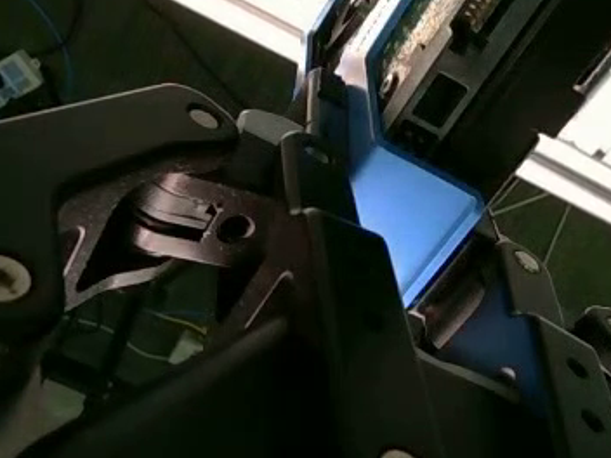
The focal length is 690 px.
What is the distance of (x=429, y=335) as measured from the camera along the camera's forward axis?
128mm

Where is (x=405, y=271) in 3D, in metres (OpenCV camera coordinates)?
(0.020, 0.008, 0.136)

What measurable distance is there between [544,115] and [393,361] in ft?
0.210

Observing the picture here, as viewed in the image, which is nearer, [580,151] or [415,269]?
[415,269]

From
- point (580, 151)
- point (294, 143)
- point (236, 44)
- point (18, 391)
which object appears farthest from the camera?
point (236, 44)

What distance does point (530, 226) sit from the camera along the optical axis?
1.474 m

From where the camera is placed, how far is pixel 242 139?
117 mm

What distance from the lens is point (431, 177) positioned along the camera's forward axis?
12.4cm

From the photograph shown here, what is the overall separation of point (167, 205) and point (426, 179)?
47mm

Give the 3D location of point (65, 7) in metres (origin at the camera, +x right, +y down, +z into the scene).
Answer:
(-0.439, -0.406, 1.245)

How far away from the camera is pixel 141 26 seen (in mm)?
1257

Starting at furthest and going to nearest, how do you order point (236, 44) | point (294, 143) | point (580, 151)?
point (236, 44) → point (580, 151) → point (294, 143)

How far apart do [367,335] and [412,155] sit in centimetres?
5.4

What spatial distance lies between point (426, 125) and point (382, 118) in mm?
11

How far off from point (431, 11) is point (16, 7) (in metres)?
1.293

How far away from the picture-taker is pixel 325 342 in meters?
0.078

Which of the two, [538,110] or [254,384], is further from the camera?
[538,110]

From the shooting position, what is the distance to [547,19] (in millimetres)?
112

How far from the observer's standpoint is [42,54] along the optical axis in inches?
50.99

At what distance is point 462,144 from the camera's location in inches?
4.97

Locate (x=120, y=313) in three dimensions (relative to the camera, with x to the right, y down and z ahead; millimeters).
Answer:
(-406, 184, 1536)

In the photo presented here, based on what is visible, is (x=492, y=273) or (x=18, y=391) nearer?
(x=18, y=391)

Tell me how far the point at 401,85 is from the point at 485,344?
0.176ft
